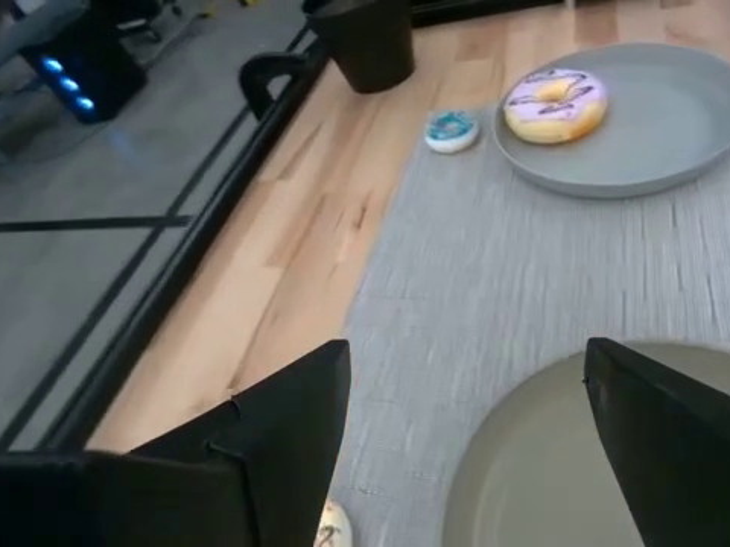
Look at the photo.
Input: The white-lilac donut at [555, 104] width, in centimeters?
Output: 8.1
